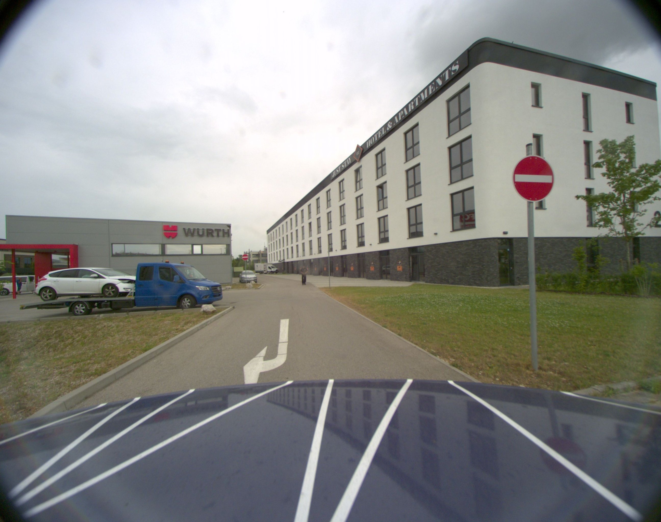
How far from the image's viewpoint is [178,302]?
34.3ft

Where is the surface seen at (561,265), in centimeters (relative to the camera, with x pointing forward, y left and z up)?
(1467, -1453, -13)

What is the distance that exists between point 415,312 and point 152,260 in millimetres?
25118

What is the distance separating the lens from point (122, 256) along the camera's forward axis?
2157cm

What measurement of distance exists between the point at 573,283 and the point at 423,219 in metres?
9.51

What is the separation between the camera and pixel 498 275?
1338 cm

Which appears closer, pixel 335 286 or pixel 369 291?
pixel 369 291

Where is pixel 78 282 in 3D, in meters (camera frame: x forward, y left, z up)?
(10.32, 11.26, -0.83)

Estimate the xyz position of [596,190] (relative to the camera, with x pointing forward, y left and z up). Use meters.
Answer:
(15.51, -17.71, 4.88)

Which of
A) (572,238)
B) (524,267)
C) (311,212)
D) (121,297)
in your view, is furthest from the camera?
(311,212)

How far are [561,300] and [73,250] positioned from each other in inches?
1284

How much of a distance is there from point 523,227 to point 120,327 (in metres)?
20.5

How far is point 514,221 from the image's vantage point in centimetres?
1375

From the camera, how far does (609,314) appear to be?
20.1 ft

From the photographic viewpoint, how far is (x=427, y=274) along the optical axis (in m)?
17.5

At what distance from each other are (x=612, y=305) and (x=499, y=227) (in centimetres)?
696

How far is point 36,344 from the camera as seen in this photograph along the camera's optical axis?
7831 millimetres

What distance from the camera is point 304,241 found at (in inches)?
1755

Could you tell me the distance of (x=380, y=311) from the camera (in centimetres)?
824

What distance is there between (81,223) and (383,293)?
2644 centimetres

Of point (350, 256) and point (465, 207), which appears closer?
point (465, 207)

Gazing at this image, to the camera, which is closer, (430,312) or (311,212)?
(430,312)

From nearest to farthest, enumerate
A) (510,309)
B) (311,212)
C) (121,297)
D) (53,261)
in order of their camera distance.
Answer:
(510,309) → (121,297) → (53,261) → (311,212)
